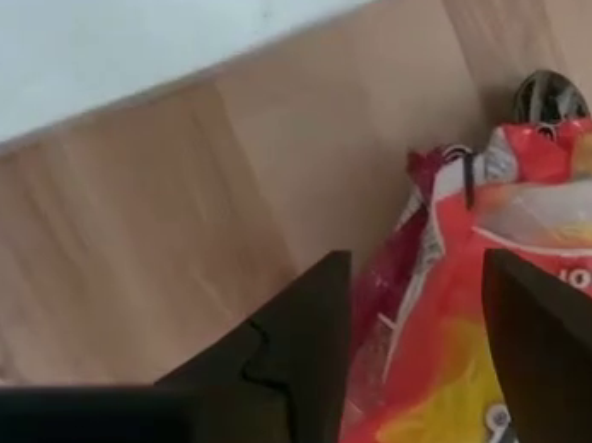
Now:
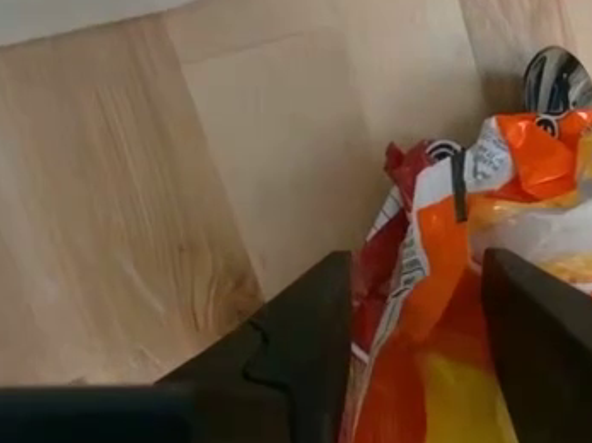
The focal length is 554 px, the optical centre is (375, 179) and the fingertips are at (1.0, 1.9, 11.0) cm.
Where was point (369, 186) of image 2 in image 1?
[392, 188]
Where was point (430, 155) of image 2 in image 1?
[446, 158]
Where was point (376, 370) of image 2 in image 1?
[402, 334]
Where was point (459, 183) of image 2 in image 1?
[469, 177]
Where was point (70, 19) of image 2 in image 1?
[150, 96]
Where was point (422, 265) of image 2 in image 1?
[440, 247]
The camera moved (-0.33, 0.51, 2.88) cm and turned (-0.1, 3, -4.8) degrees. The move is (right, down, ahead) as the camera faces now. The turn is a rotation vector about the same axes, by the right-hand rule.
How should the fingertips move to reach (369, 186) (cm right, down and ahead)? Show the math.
Match in image 1: (392, 188)
Lens distortion: small
With the camera's turn undone = (392, 188) rotated by (0.1, -3, 4.8) degrees = (362, 187)
Shift in x = 362 − 369 = -7 px, too small to triangulate
Depth ≈ 15.6 cm
Right of the camera = (x − centre x) × depth ÷ focal length = (369 − 375) × 15.6 ÷ 554 = -0.2 cm
Down from the camera = (y − centre y) × depth ÷ focal length = (186 − 179) × 15.6 ÷ 554 = 0.2 cm
Offset = (right, down, depth) − fingertips = (-0.2, 0.2, 15.6) − (1.0, 1.9, 11.0) = (-1.2, -1.7, 4.6) cm
Would the fingertips close on that exact spot? no
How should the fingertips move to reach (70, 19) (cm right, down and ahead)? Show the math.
Match in image 1: (150, 96)
Lens distortion: small
With the camera's turn undone = (150, 96) rotated by (0.1, -3, 4.8) degrees = (123, 73)
Shift in y = 73 − 19 = 54 px
Pixels from centre = 73 − 179 = -106 px
Depth = (focal length × move down − pixels from centre × move ahead) ÷ shift = (554 × 0.51 − (-106) × 2.88) ÷ 54 = (282.54 − (-305.28)) ÷ 54 = 587.82 ÷ 54 = 10.9 cm
Right of the camera = (x − centre x) × depth ÷ focal length = (70 − 375) × 10.9 ÷ 554 = -6.0 cm
Down from the camera = (y − centre y) × depth ÷ focal length = (19 − 179) × 10.9 ÷ 554 = -3.1 cm
Offset = (right, down, depth) − fingertips = (-6.0, -3.1, 10.9) − (1.0, 1.9, 11.0) = (-7.0, -5.0, -0.1) cm
Would the fingertips close on that exact spot? no
